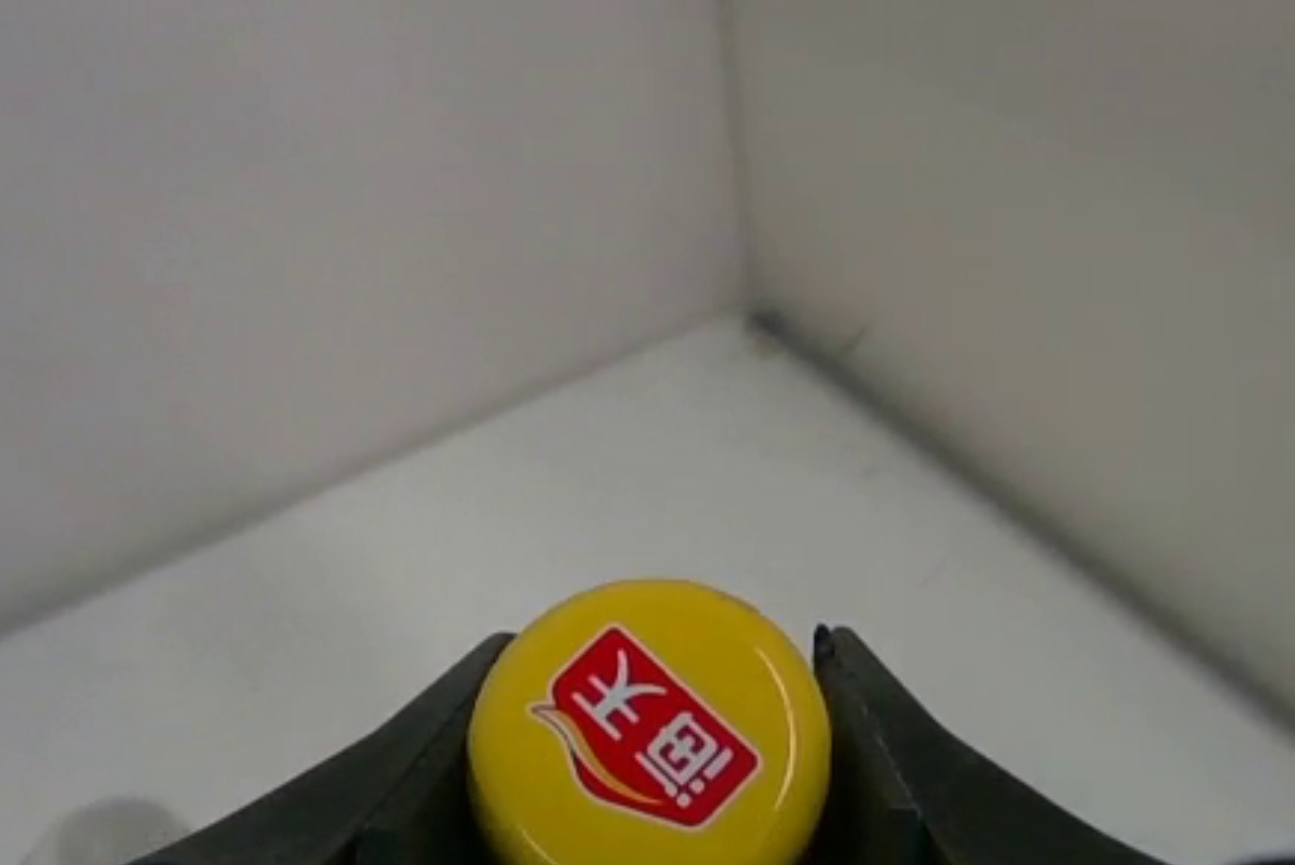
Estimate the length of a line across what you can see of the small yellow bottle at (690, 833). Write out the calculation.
True size ≈ 2.8 cm
Edges: (489, 836), (816, 832)
Apparent size = √((816 − 489)² + (836 − 832)²) = 327 px
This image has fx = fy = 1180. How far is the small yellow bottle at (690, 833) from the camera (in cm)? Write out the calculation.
Distance from the camera = focal length × true size ÷ apparent size = 1180 × 2.8 ÷ 327 = 10.1 cm
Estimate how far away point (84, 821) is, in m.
0.387
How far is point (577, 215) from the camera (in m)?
0.744
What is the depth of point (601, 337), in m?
0.803
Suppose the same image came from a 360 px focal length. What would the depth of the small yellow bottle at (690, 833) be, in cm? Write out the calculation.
Distance from the camera = focal length × true size ÷ apparent size = 360 × 2.8 ÷ 327 = 3.1 cm
